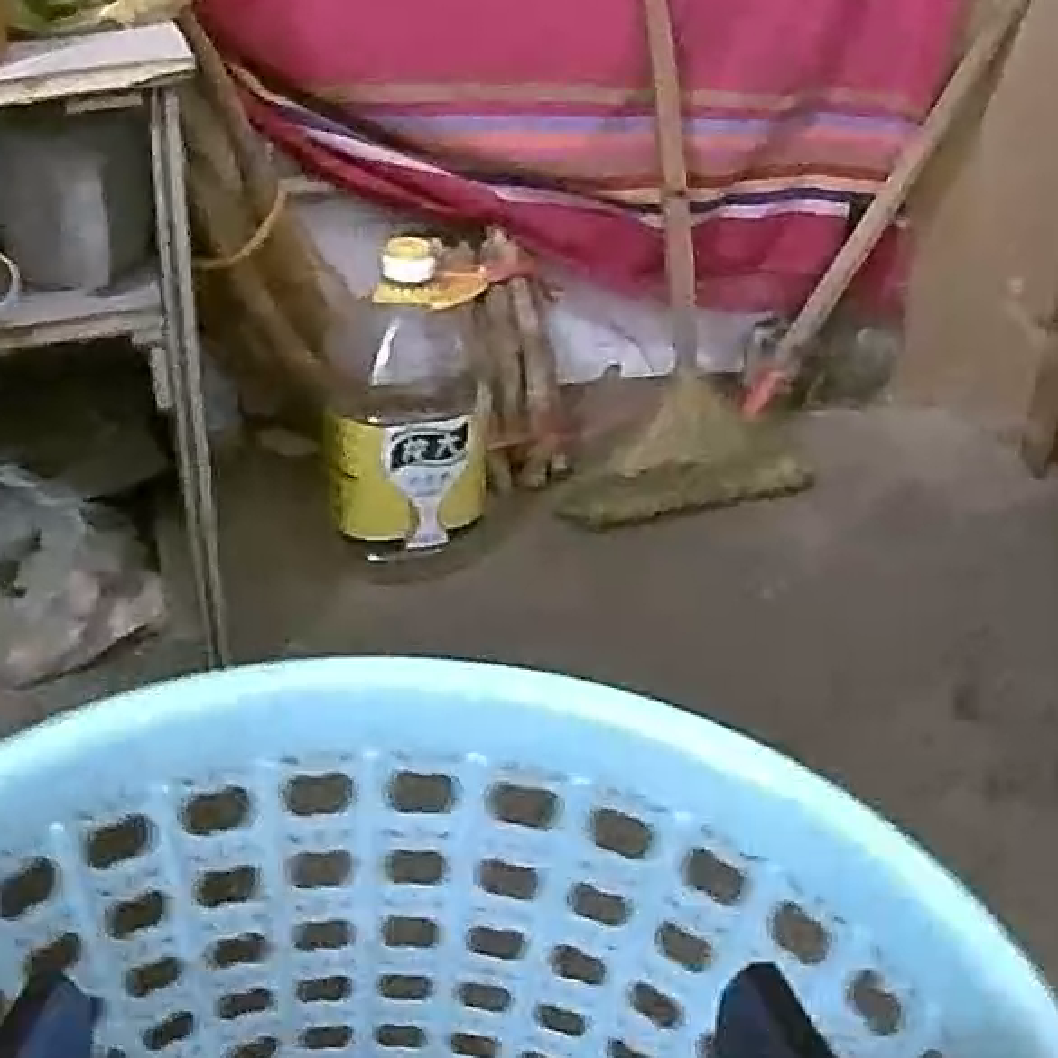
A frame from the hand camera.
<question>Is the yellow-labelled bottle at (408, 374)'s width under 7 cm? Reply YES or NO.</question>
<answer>NO.</answer>
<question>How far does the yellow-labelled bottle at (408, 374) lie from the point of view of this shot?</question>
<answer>103.0 cm.</answer>
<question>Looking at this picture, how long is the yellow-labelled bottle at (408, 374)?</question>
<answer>31.5 cm.</answer>
